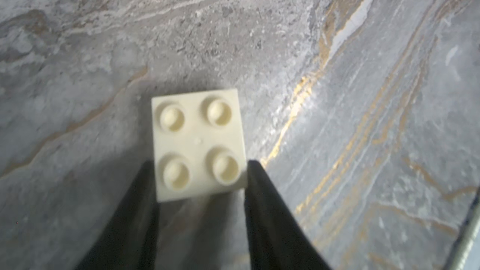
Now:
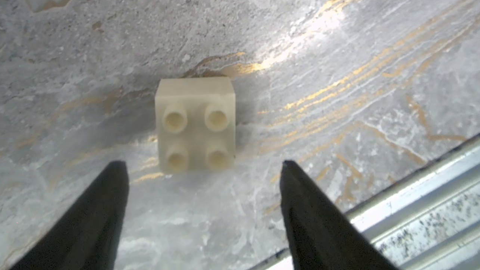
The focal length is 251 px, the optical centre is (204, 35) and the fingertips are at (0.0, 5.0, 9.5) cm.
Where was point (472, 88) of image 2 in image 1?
[452, 131]
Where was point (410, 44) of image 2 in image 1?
[382, 105]
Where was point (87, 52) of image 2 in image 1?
[58, 214]
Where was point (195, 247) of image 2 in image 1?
out of view
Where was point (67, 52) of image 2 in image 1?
[33, 221]
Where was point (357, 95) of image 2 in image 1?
[359, 172]
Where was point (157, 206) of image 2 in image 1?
out of view
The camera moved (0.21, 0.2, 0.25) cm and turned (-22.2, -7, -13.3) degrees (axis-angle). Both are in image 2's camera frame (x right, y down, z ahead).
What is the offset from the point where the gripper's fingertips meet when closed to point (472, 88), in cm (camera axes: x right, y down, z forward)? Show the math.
In image 1: (452, 131)
Lens distortion: small
Without the rotation = (452, 131) rotated by (22.2, 7, 13.3) degrees = (466, 93)
Parallax in x = 466 − 472 = -6 px, too small to triangulate
Depth ≈ 12.5 cm
Right of the camera = (x − centre x) × depth ÷ focal length = (472 − 204) × 12.5 ÷ 251 = 13.3 cm
Down from the camera = (y − centre y) × depth ÷ focal length = (88 − 35) × 12.5 ÷ 251 = 2.6 cm
Offset = (right, down, depth) − fingertips = (13.3, 2.6, 12.5) − (0.0, 5.0, 9.5) = (13.3, -2.4, 3.0) cm
Is that point where the fingertips would close? no
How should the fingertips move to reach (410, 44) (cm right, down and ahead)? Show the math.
In image 1: (382, 105)
Lens distortion: small
Without the rotation = (382, 105) rotated by (22.2, 7, 13.3) degrees = (408, 52)
Parallax in y = 52 − 44 = 8 px, too small to triangulate
Depth ≈ 11.9 cm
Right of the camera = (x − centre x) × depth ÷ focal length = (410 − 204) × 11.9 ÷ 251 = 9.8 cm
Down from the camera = (y − centre y) × depth ÷ focal length = (44 − 35) × 11.9 ÷ 251 = 0.4 cm
Offset = (right, down, depth) − fingertips = (9.8, 0.4, 11.9) − (0.0, 5.0, 9.5) = (9.8, -4.6, 2.4) cm
Is that point where the fingertips would close? no
